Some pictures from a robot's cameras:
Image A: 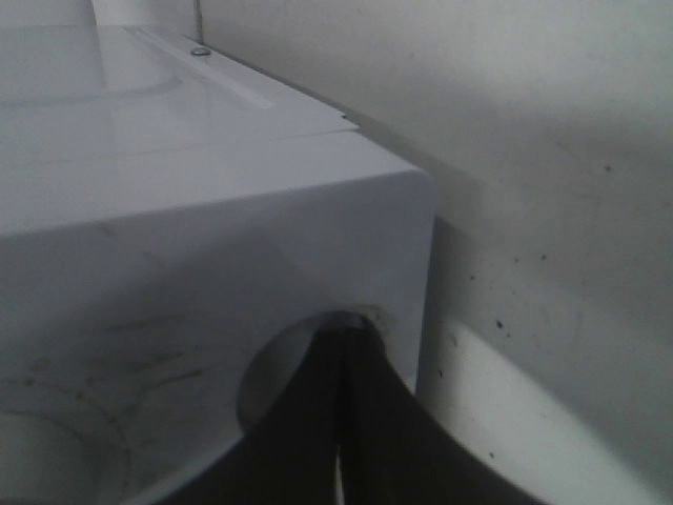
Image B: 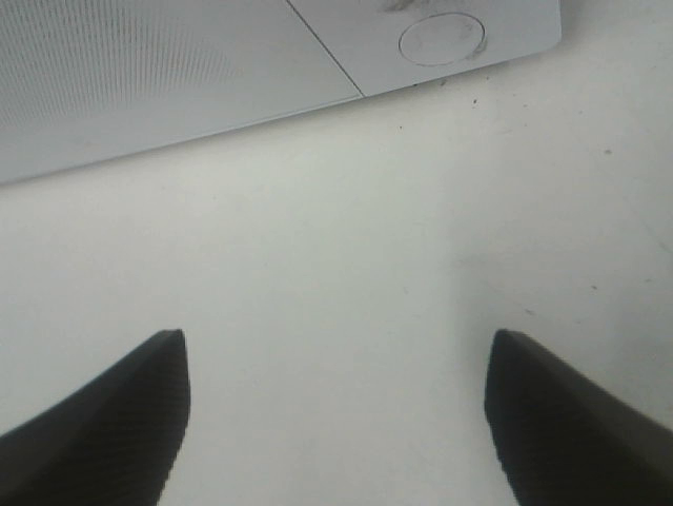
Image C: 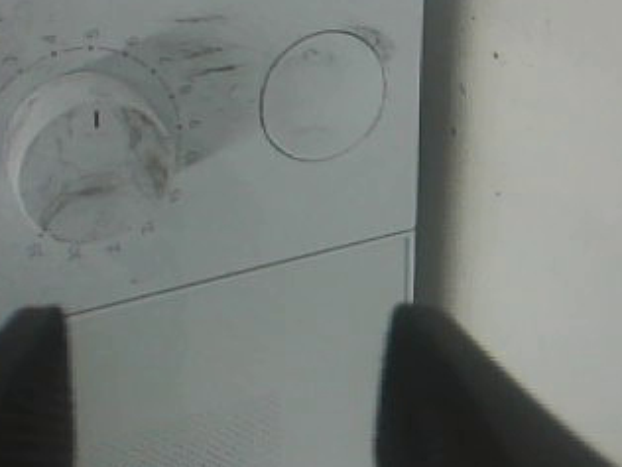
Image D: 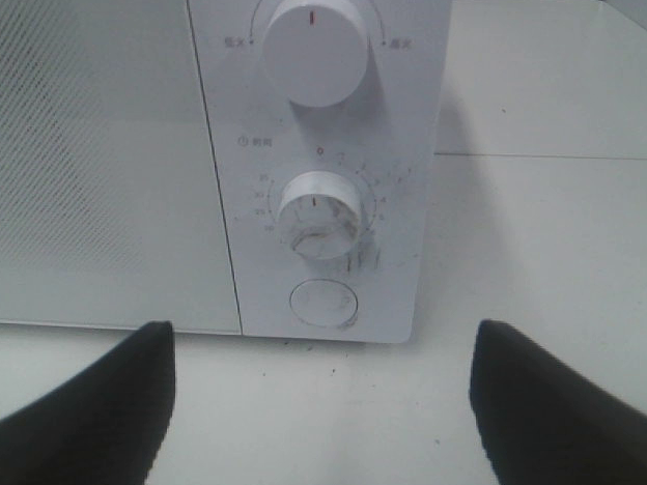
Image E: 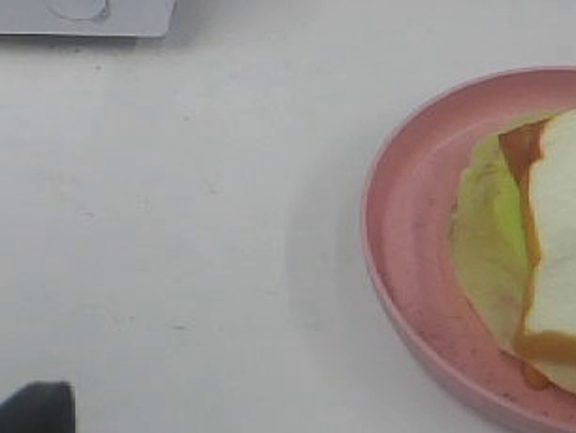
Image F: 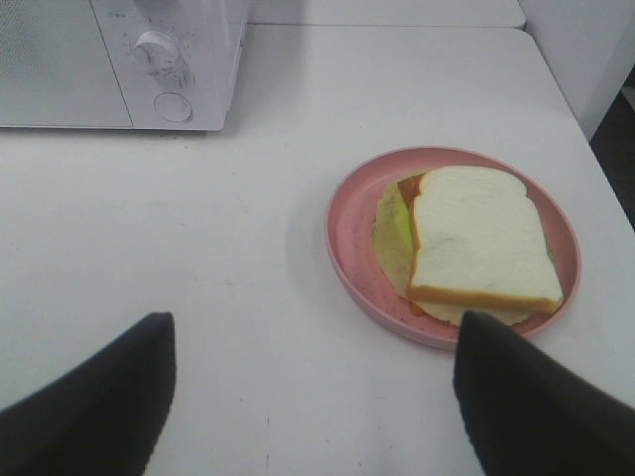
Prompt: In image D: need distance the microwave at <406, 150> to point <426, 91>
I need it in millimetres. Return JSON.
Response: {"answer_mm": 26}

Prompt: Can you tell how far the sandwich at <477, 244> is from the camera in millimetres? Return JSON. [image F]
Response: {"answer_mm": 384}

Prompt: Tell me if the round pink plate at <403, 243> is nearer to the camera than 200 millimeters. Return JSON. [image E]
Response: {"answer": false}

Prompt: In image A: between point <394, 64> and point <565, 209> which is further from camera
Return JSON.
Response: {"answer": "point <394, 64>"}

